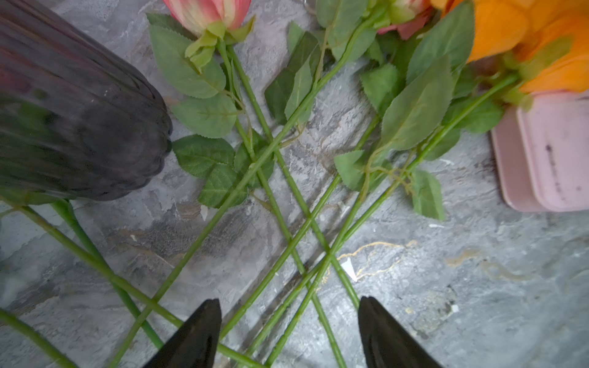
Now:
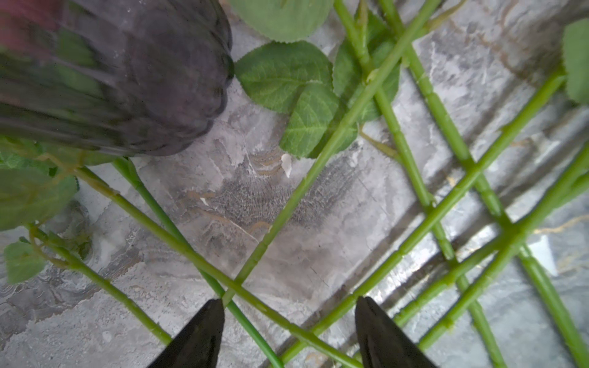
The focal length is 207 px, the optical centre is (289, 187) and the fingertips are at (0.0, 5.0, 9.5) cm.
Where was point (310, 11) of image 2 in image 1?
[222, 125]
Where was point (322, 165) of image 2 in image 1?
[224, 213]
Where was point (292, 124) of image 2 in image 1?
[206, 187]
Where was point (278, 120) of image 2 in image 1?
[200, 182]
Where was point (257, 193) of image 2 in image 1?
[179, 232]
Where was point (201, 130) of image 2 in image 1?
[140, 184]
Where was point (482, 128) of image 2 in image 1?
[315, 197]
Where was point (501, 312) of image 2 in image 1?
[333, 308]
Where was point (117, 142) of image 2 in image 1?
[61, 187]
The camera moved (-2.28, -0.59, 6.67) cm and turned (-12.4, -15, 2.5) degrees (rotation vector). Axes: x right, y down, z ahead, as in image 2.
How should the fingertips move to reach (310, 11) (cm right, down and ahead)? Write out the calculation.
Same point in image 1: (222, 125)
Lens distortion: small
With the camera's turn undone = (222, 125) rotated by (12.4, 15, -2.5) degrees = (272, 79)
Shift in y = 79 − 11 = 68 px
Pixels from centre = 79 − 187 = -108 px
Depth = (focal length × move down − pixels from centre × move ahead) / shift = (207 × (-0.59) − (-108) × 6.67) / 68 = (-122.13 − (-720.36)) / 68 = 598.23 / 68 = 8.8 cm
Right of the camera ≈ 0.9 cm
Down from the camera ≈ -7.1 cm
Offset = (right, down, depth) − fingertips = (0.9, -7.1, 8.8) − (0.0, 5.0, 9.5) = (0.9, -12.1, -0.7) cm
Between the fingers? no
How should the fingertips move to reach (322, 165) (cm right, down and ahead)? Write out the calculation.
Same point in image 1: (224, 213)
Lens distortion: small
With the camera's turn undone = (224, 213) rotated by (12.4, 15, -2.5) degrees = (281, 169)
Shift in x = 281 − 322 = -41 px
Pixels from centre = 281 − 289 = -8 px
Depth = (focal length × move right − pixels from centre × move ahead) / shift = (207 × (-2.28) − (-8) × 6.67) / (-41) = (-471.96 − (-53.36)) / (-41) = -418.6 / (-41) = 10.2 cm
Right of the camera = (x − centre x) × depth / focal length = (322 − 289) × 10.2 / 207 = 1.6 cm
Down from the camera = (y − centre y) × depth / focal length = (165 − 187) × 10.2 / 207 = -1.1 cm
Offset = (right, down, depth) − fingertips = (1.6, -1.1, 10.2) − (0.0, 5.0, 9.5) = (1.6, -6.1, 0.7) cm
Between the fingers? no
